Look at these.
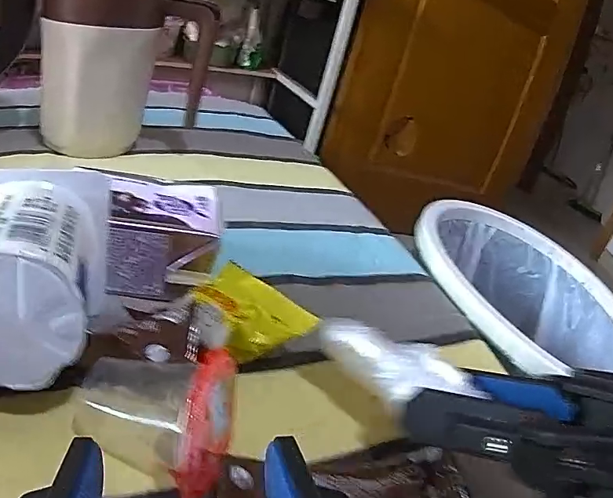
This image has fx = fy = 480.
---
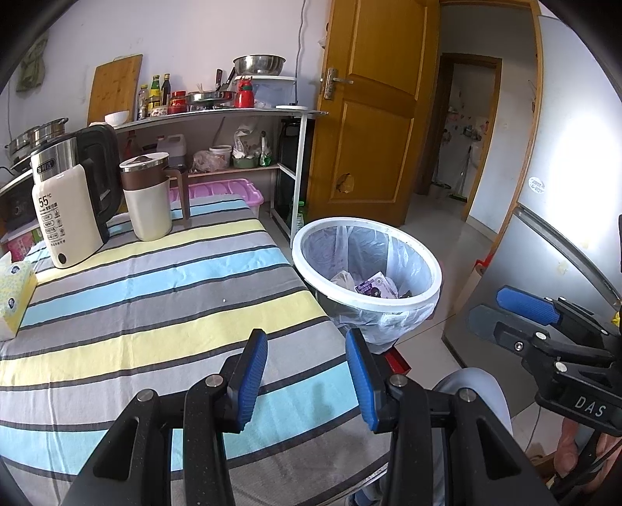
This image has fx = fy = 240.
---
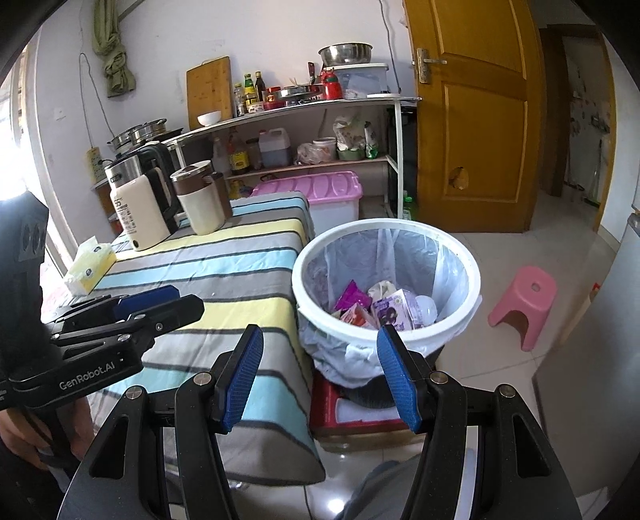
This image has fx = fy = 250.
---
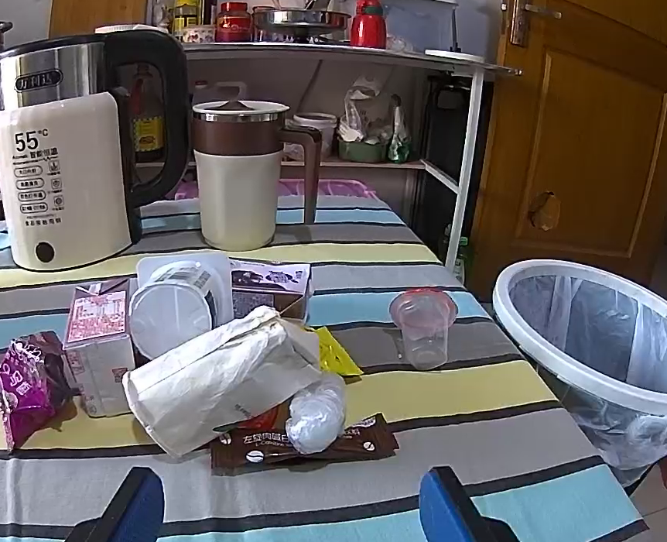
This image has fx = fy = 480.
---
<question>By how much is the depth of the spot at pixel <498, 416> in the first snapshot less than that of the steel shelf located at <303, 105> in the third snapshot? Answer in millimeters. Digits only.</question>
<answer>678</answer>
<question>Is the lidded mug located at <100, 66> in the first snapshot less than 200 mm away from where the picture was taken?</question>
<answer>No.</answer>
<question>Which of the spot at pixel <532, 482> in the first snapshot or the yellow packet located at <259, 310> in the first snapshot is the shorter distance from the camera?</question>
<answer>spot at pixel <532, 482> in the first snapshot</answer>
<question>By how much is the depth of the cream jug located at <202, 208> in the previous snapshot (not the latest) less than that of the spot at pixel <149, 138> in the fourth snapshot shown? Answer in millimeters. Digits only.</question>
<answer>817</answer>
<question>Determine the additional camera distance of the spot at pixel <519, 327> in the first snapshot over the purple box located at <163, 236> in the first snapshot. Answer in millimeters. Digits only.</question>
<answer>296</answer>
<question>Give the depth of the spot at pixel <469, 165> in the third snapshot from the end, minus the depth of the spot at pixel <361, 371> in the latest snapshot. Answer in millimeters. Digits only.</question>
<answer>2504</answer>
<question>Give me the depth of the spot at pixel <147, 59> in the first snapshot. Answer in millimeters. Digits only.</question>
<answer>293</answer>
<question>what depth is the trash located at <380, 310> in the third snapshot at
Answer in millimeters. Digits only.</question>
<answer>323</answer>
